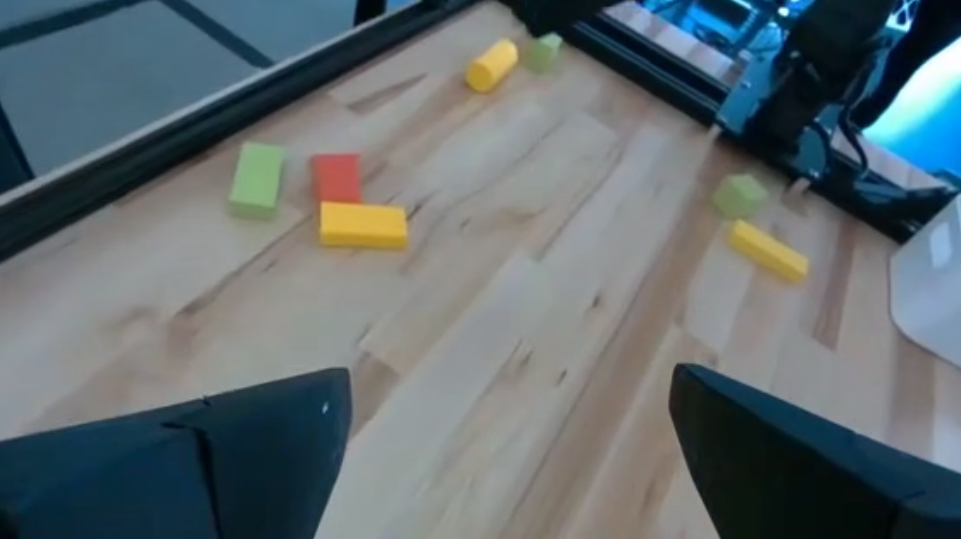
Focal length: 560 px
From the camera's view, can you rule out the yellow block at (750, 238) being to the right of the green block at (255, 188)?
Answer:
No
To separate the red block at (336, 167) from the yellow block at (750, 238) by inserting the gripper between them, on which side of the yellow block at (750, 238) does it enter in the image, right or left?
Answer:
Left
The red block at (336, 167) would vanish from the frame earliest under a pan in which direction, right or left?
Answer:
Right
